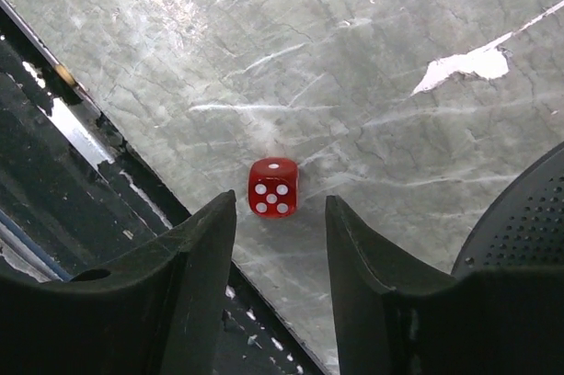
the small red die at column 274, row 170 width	1.8 cm
